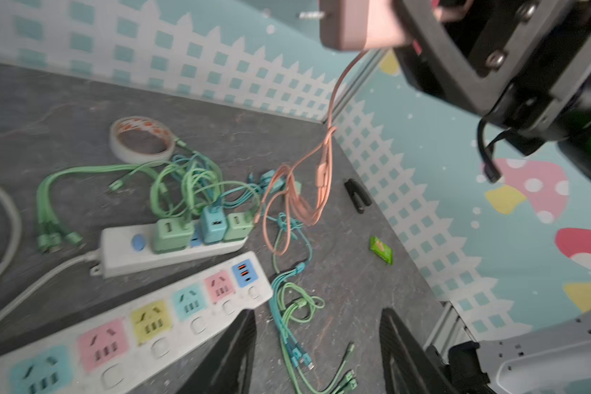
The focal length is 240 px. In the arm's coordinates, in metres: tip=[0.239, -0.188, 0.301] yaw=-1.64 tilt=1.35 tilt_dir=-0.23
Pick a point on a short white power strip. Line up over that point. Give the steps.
Short white power strip: pixel (125, 247)
Going straight down, the gripper lands: below the image
Gap right in the image ≈ -0.110 m
Gap up in the image ≈ 0.139 m
Image right, in the arm's axes = (cos(yaw), sin(yaw)) = (cos(-1.64), sin(-1.64)) = (-0.069, -0.998)
Image up, in the arm's axes = (-sin(yaw), cos(yaw)) = (0.998, -0.069)
Move = gap right × image right + gap up × image up = -0.110 × (-0.069, -0.998) + 0.139 × (0.998, -0.069) = (0.146, 0.100) m
New position = tip + move = (0.239, -0.188) + (0.146, 0.100) = (0.385, -0.088) m
Distance to move = √(0.146² + 0.100²) = 0.177 m
Lined up before moving (within 0.02 m)? 0.177 ≥ 0.02, so no
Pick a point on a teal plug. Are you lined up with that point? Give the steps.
Teal plug: pixel (214, 225)
Going straight down, the gripper lands: below the image
Gap right in the image ≈ -0.025 m
Gap up in the image ≈ 0.179 m
Image right, in the arm's axes = (cos(yaw), sin(yaw)) = (cos(-1.64), sin(-1.64)) = (-0.069, -0.998)
Image up, in the arm's axes = (-sin(yaw), cos(yaw)) = (0.998, -0.069)
Move = gap right × image right + gap up × image up = -0.025 × (-0.069, -0.998) + 0.179 × (0.998, -0.069) = (0.180, 0.013) m
New position = tip + move = (0.239, -0.188) + (0.180, 0.013) = (0.419, -0.175) m
Distance to move = √(0.180² + 0.013²) = 0.180 m
Lined up (within 0.02 m)? 0.180 ≥ 0.02, so no
